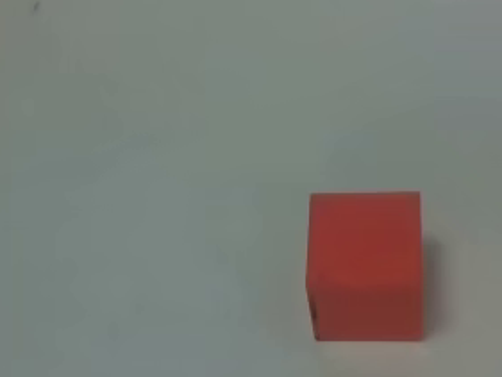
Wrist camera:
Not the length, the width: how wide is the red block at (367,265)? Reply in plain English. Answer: The width of the red block at (367,265) is 0.040 meters.
